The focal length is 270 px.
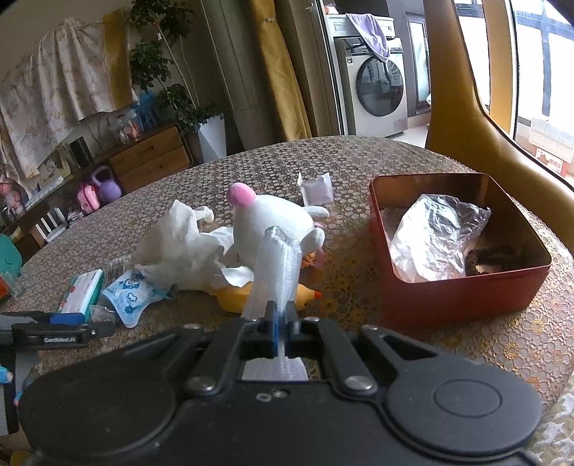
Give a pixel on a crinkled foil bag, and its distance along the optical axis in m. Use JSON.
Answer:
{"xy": [434, 240], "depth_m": 0.240}

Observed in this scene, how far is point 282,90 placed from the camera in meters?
1.371

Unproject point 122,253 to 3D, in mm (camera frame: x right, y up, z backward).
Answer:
(-290, -18, -423)

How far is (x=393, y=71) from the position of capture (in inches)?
58.09

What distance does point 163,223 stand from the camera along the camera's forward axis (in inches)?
13.29

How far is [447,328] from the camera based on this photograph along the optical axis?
7.97 inches

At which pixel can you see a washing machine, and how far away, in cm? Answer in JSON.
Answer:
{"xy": [373, 72], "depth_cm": 143.0}

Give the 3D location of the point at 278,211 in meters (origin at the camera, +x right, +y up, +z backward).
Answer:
(-0.004, 0.033, -0.266)

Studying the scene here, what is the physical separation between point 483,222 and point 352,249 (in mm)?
163

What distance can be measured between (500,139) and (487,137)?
43 mm

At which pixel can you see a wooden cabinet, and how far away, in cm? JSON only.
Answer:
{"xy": [151, 158], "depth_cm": 147.3}

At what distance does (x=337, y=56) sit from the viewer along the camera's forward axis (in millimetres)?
1291

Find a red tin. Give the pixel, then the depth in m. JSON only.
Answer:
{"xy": [463, 298], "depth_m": 0.179}

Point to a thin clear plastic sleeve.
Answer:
(278, 272)

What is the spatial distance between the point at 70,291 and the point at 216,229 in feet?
0.918

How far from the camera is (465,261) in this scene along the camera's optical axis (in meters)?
0.228

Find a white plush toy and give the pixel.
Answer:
[273, 222]

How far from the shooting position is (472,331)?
0.628ft

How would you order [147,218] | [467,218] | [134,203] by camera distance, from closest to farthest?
[467,218] → [147,218] → [134,203]

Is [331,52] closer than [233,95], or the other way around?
[331,52]

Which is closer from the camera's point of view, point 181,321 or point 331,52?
point 181,321

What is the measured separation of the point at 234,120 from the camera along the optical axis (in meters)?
1.673

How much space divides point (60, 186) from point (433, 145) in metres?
2.086
